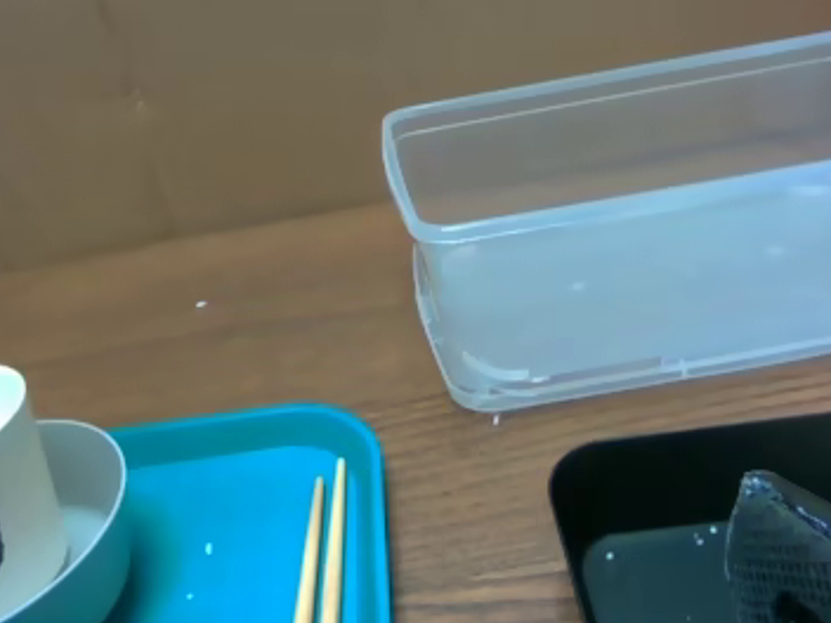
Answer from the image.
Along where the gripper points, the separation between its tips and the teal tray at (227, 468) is 21.8 cm.
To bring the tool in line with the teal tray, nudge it left.
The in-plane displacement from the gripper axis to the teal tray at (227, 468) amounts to 6.5 cm left and 18.9 cm down.
